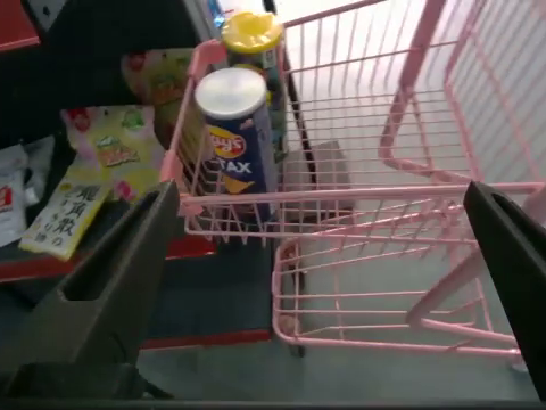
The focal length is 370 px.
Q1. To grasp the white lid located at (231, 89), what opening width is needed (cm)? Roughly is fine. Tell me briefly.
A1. About 7 cm across.

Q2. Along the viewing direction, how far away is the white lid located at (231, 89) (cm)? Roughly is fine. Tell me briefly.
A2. I'd estimate 36 cm.

